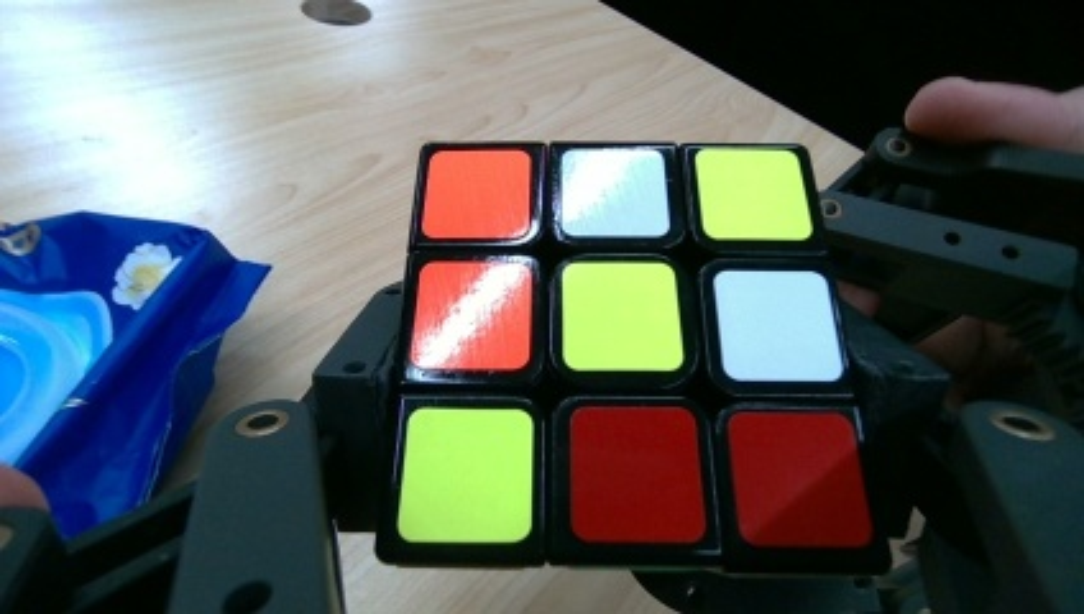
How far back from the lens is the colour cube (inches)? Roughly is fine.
3 inches
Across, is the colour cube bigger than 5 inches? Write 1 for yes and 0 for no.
0
